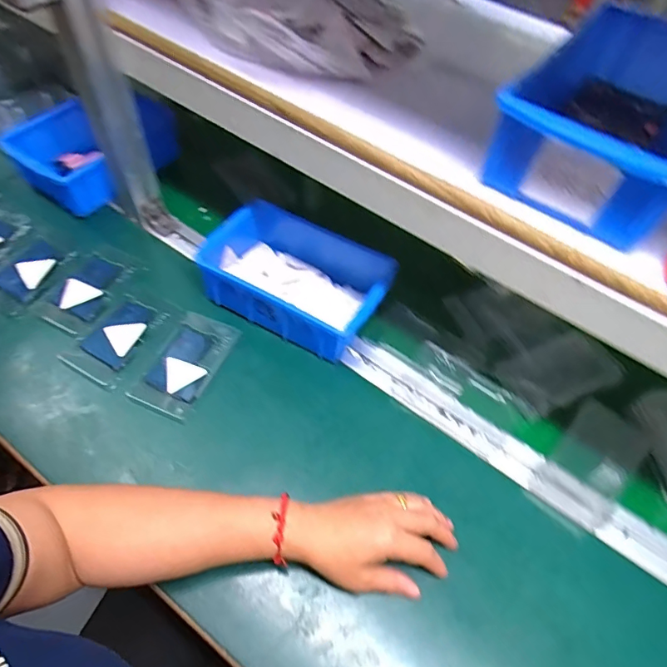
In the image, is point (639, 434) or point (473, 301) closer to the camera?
point (639, 434)

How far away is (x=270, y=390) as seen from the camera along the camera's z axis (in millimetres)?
511

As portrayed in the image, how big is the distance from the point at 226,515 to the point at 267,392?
15.6cm

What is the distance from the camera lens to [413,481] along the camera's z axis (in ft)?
1.563

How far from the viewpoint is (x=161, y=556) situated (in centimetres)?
36.2

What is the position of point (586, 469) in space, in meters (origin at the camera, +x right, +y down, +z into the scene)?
(0.261, 0.144, 0.483)

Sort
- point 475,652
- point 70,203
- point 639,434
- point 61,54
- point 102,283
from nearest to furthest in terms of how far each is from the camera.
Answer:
point 475,652, point 639,434, point 102,283, point 70,203, point 61,54

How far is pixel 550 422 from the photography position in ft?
1.676

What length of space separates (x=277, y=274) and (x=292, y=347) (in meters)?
0.107

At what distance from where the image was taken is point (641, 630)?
407mm

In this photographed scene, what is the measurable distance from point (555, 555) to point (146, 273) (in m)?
0.555

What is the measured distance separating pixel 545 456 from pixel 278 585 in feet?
0.998

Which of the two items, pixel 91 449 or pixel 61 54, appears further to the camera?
pixel 61 54

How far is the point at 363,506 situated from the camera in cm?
40.8

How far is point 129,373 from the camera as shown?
522mm

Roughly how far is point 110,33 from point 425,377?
0.478 meters

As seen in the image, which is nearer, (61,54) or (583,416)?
(583,416)

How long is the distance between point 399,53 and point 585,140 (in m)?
0.227

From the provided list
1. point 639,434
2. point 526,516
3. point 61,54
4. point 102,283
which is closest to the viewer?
point 526,516

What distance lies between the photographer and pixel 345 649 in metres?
0.372

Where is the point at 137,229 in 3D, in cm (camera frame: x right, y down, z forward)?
(-26.6, -13.2, 66.6)

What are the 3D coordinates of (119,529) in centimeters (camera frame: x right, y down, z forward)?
(-17.1, 15.9, 35.8)

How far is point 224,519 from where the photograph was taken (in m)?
0.379
